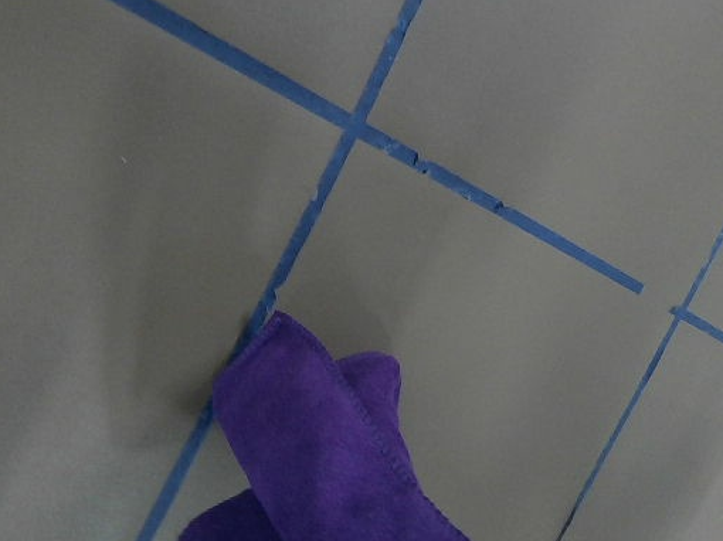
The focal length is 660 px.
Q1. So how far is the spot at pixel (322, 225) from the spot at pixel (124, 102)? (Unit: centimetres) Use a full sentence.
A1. Taking depth into account, the spot at pixel (322, 225) and the spot at pixel (124, 102) are 13 cm apart.

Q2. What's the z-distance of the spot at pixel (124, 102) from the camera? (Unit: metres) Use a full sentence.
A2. The z-distance from the camera to the spot at pixel (124, 102) is 0.30 m.

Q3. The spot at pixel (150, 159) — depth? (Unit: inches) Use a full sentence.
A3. The distance from the camera to the spot at pixel (150, 159) is 13 in.

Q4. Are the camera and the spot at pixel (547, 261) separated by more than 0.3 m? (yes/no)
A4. yes

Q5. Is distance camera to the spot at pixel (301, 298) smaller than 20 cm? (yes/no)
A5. no

